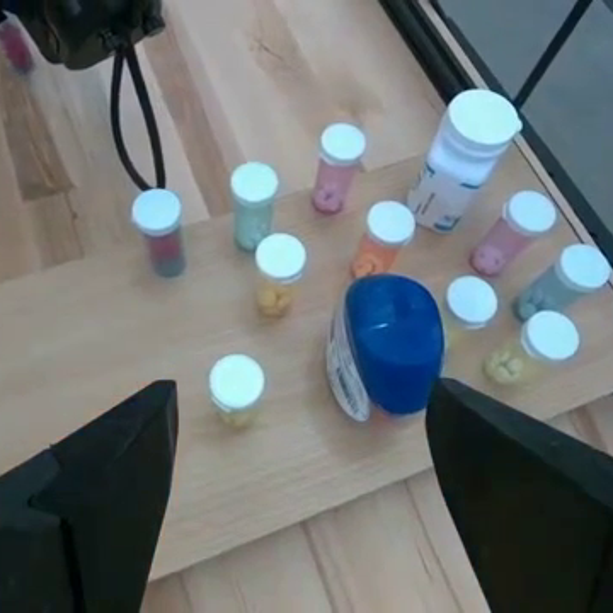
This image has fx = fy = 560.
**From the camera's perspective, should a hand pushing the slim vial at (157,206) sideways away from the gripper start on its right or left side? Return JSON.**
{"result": "right"}

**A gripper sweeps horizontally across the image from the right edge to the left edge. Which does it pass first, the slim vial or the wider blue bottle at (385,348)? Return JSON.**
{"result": "the wider blue bottle"}

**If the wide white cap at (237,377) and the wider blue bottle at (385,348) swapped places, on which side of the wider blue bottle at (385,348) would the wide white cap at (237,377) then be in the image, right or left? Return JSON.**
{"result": "right"}

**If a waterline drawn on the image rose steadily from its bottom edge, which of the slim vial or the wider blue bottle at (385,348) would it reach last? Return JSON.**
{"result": "the slim vial"}

